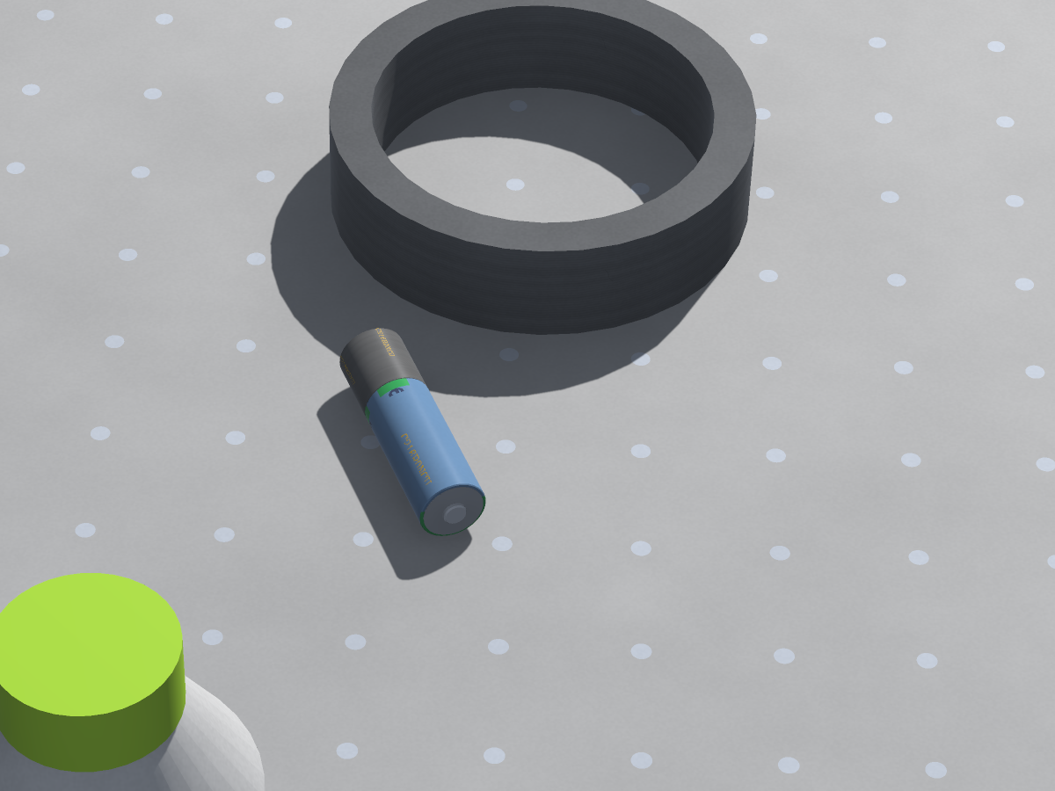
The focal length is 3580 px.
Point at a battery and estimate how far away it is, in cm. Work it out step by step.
Pixel: (412, 432)
Opposite edges: (382, 447), (442, 415)
Apparent size = sqrt((442 - 382)^2 + (447 - 415)^2) = 68 px
Actual size ≈ 1.4 cm
Distance from the camera = focal length * actual size / apparent size = 3580 * 1.4 / 68 = 73.7 cm
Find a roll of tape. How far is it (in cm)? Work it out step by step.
Pixel: (530, 256)
Opposite edges: (330, 167), (752, 167)
Apparent size = 752 - 330 = 422 px
Actual size ≈ 9.3 cm
Distance from the camera = focal length * actual size / apparent size = 3580 * 9.3 / 422 = 78.9 cm
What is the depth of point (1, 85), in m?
0.831
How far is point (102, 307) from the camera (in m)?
0.777
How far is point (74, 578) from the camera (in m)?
0.562
